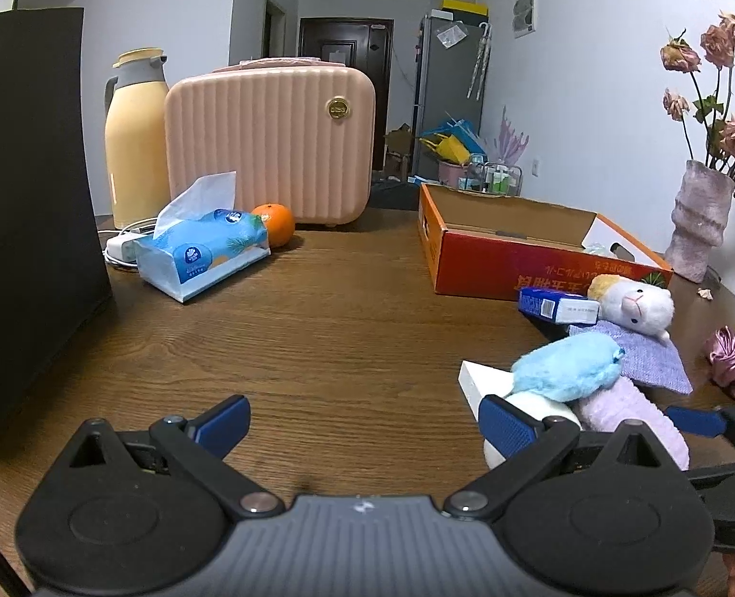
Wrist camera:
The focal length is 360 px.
Q1. How far into the scene is the pink case seen at (x=272, y=143), counting from the camera?
A1. ~17.4 inches

Q2. Is the spot at (x=647, y=291) in front of the spot at (x=171, y=82), as seen from the camera? Write 1 for yes and 0 for no.
A2. 1

Q3. Tell me which of the spot at (x=630, y=354) and the spot at (x=354, y=289) is more distant from the lens.
A3. the spot at (x=354, y=289)

Q4. Give me the difference in range between the spot at (x=417, y=122) and the spot at (x=514, y=450), the first being farther.
A4. ~103.2 inches

